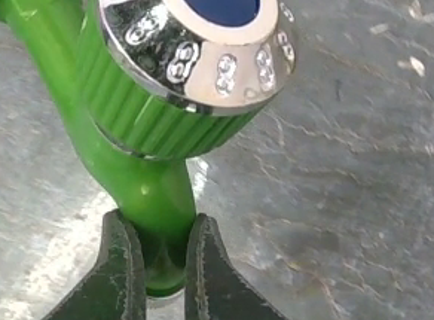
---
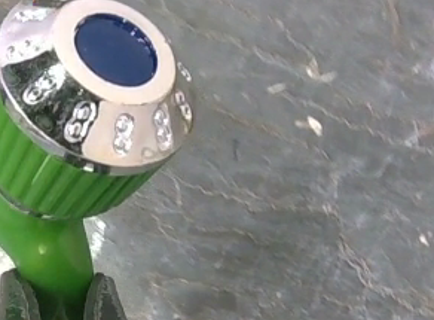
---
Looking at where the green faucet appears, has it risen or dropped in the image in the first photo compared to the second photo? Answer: Risen.
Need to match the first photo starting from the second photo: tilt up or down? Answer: Down.
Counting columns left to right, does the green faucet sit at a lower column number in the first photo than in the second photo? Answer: No.
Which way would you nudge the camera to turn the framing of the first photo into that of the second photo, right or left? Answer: Right.
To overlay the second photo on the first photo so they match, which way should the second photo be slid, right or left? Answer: Right.
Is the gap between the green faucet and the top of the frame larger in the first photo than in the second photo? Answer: No.
